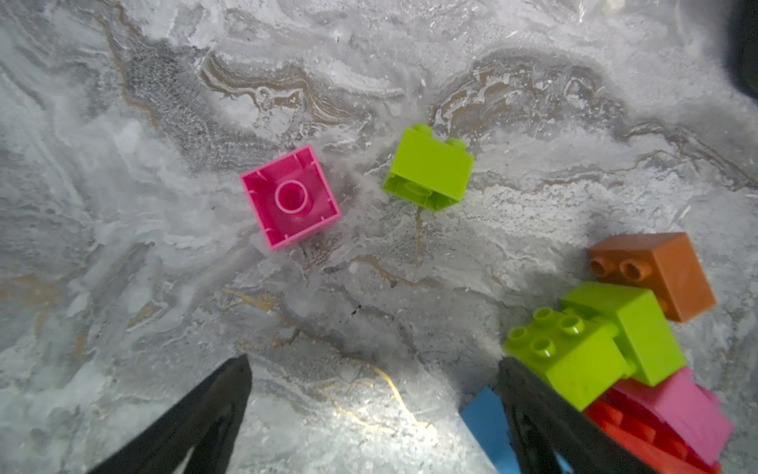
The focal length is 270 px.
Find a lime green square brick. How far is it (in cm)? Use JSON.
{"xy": [430, 172], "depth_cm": 10.7}
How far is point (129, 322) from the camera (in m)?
0.121
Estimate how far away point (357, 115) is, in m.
0.139
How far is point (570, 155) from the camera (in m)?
0.149
